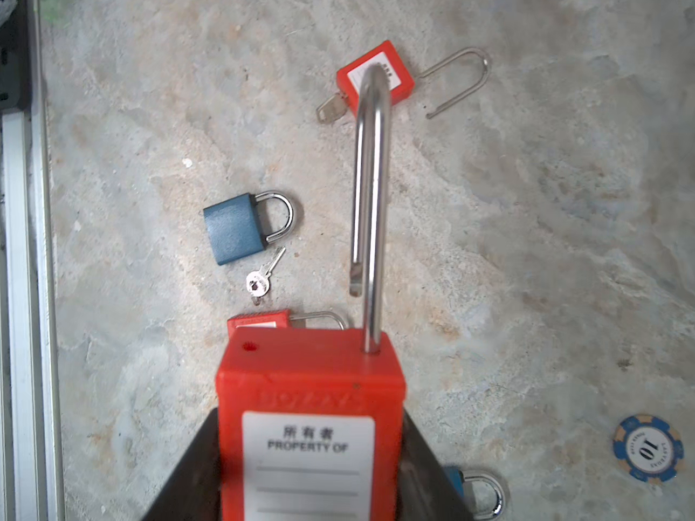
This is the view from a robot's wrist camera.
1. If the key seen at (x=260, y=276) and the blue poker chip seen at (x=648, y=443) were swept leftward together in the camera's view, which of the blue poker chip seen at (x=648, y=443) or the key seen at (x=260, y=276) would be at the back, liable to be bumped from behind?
The blue poker chip.
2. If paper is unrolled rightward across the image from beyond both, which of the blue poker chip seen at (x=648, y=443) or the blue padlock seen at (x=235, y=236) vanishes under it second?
The blue poker chip.
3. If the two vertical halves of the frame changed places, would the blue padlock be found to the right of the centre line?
Yes.
